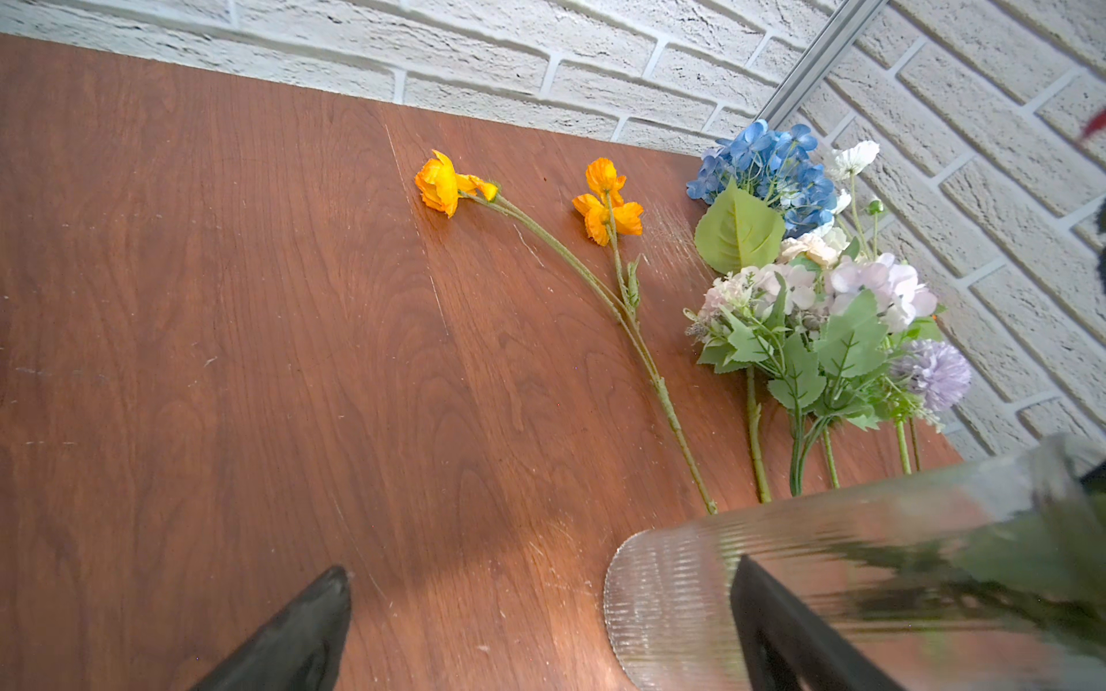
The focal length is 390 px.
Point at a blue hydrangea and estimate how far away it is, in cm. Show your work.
Pixel: (762, 159)
Endpoints: (716, 148), (836, 197)
Size in pixels = sqrt((836 - 716)^2 + (197 - 148)^2) = 130 px
True size: about 16.2 cm
Depth = focal length * true size / size in pixels = 390 * 16.2 / 130 = 48.6 cm
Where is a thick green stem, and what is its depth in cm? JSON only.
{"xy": [904, 452], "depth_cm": 40.7}
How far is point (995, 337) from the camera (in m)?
0.481
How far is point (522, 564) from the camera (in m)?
0.227
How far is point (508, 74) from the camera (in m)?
0.440
